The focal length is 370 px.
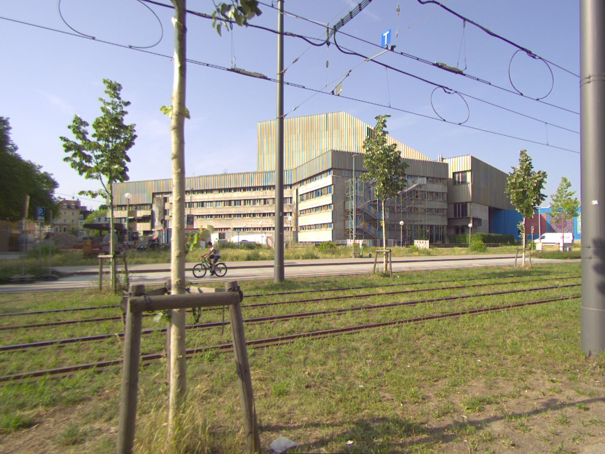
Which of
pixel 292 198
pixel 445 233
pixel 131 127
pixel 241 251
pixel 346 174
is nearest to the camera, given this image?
pixel 131 127

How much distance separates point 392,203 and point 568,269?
53.4 metres

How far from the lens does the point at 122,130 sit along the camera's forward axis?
11.7 meters

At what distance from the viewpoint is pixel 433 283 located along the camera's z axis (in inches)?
438

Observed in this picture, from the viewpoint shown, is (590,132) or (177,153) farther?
(590,132)

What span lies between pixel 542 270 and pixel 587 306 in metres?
14.1

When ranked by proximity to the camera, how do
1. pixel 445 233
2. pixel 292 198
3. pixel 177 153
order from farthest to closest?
pixel 292 198 > pixel 445 233 > pixel 177 153

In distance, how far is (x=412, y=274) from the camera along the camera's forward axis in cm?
1483

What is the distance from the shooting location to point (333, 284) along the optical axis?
1188 centimetres

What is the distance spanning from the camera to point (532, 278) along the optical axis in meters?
13.3

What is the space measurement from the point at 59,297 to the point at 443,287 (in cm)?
1039

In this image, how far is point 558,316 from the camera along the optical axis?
6.89m

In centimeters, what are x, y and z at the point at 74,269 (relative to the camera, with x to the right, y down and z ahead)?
(-1119, 202, 1902)

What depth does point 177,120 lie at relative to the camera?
2442 mm

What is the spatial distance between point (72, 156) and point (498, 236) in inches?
2932

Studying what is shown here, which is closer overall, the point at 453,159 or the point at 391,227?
the point at 391,227

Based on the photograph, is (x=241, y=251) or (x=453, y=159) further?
(x=453, y=159)

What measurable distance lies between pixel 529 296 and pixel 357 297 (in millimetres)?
4495

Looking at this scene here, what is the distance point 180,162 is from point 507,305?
7958mm

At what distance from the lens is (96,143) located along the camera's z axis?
35.5 feet

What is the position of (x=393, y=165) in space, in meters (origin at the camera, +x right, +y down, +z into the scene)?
(3.92, -2.53, 15.70)

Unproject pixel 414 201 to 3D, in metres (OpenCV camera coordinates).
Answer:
(20.60, -4.48, 67.15)

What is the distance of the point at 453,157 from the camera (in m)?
72.8
